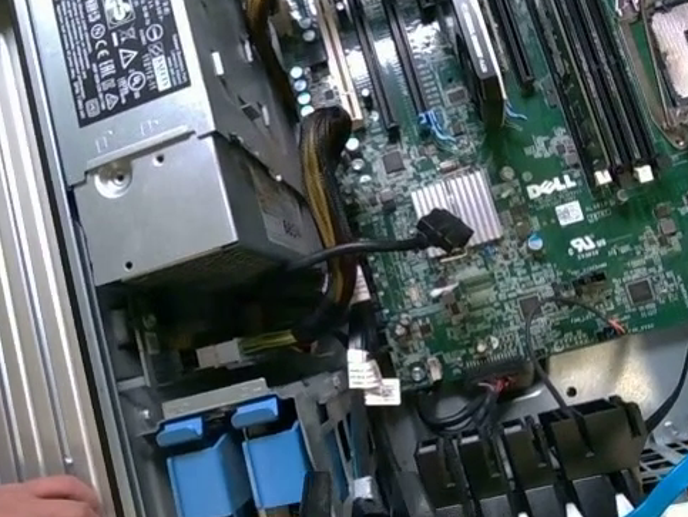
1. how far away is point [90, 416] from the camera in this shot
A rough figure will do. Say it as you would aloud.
forty centimetres
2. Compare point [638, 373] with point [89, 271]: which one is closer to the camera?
point [89, 271]
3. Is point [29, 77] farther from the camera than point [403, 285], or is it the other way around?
point [403, 285]
